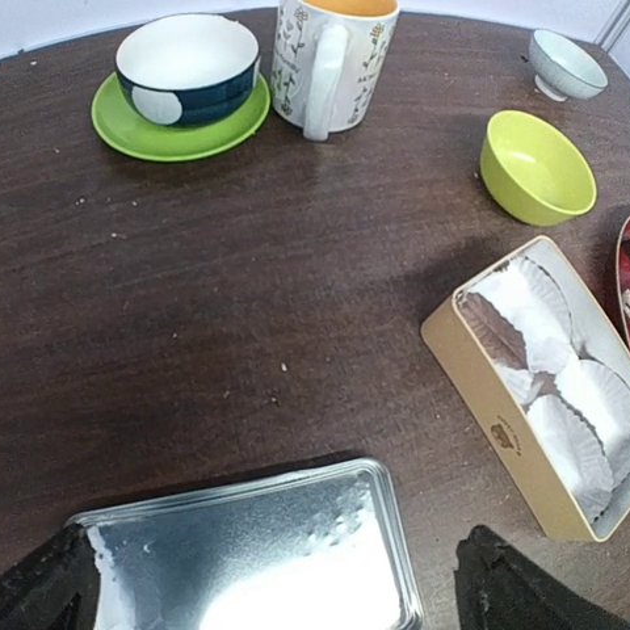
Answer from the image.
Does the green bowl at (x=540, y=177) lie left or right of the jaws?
Right
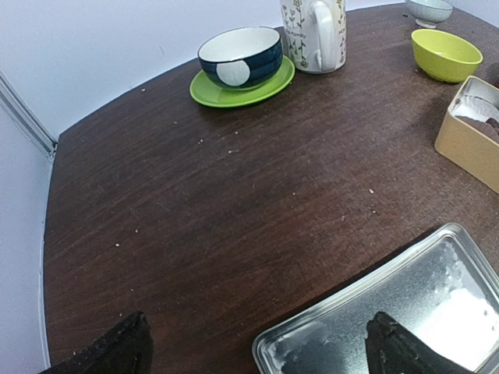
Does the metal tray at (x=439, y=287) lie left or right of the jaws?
Right
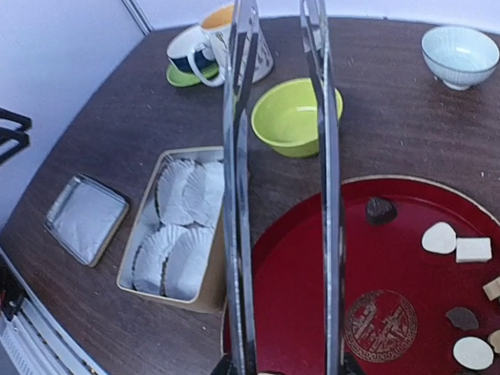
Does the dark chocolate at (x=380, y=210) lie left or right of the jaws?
Right
